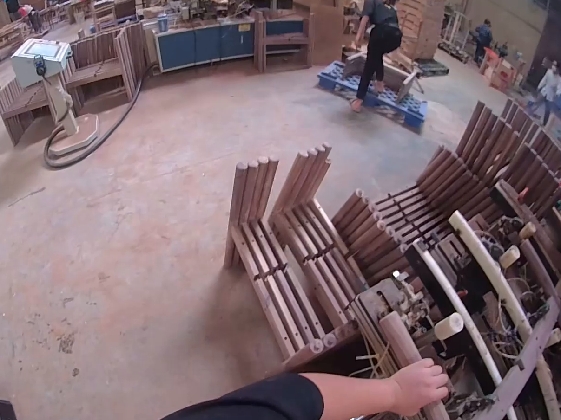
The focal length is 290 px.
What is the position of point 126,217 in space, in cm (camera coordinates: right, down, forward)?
(-92.8, 3.6, 156.5)

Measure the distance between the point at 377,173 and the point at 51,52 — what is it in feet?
8.217

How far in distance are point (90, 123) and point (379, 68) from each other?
2823 mm

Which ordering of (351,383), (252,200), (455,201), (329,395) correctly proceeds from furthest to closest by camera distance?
(455,201) > (252,200) > (351,383) > (329,395)

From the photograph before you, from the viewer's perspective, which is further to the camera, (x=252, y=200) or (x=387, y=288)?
(x=252, y=200)

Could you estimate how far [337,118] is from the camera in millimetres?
2474

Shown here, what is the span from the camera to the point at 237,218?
114.5 cm

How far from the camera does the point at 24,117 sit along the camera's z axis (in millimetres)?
1917

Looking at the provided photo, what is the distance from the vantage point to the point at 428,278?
0.626m

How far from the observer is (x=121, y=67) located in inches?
84.79

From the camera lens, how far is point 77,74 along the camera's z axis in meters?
2.021

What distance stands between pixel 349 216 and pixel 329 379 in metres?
0.890

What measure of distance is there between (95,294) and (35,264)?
0.494 meters

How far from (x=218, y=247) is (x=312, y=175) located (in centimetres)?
70.6

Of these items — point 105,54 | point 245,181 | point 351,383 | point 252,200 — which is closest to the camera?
point 351,383

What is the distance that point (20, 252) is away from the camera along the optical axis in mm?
1242

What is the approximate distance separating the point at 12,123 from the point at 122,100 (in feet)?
4.125

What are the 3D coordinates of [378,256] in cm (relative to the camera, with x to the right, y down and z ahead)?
(38.7, 17.3, 106.4)

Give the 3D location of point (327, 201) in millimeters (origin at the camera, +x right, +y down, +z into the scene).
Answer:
(320, -57, 1953)

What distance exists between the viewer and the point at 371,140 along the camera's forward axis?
7.250 ft

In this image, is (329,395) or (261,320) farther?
(261,320)

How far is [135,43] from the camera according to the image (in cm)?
237.3

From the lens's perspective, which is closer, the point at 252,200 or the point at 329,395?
the point at 329,395
